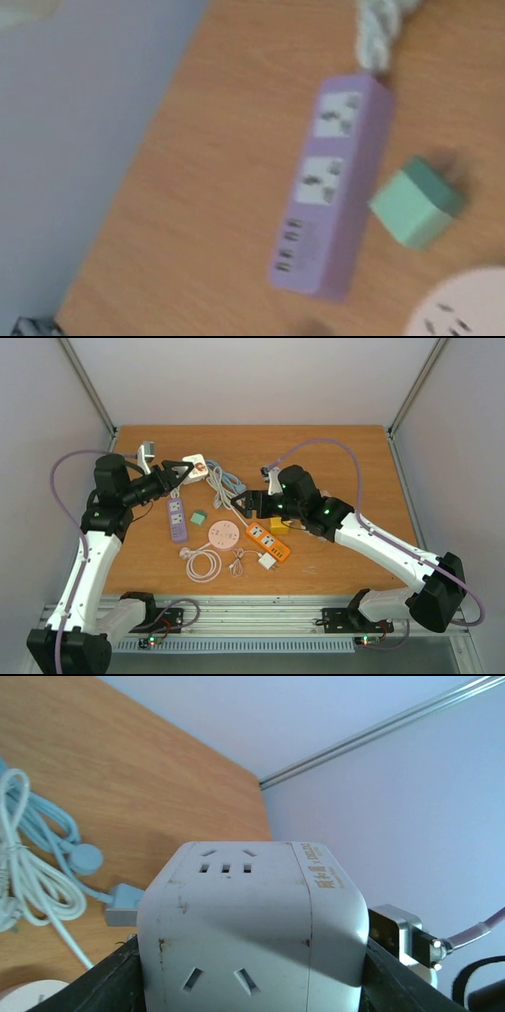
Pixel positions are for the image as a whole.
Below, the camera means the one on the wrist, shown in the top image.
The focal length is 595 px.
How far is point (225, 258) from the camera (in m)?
0.494
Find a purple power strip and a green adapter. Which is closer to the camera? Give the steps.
Purple power strip: at (328, 186), depth ≈ 40.1 cm
Green adapter: at (418, 204), depth ≈ 35.5 cm
Compare the depths: 35.5 < 40.1
Closer to the camera: green adapter
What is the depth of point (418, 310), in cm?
33.0
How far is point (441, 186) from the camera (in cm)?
35.1
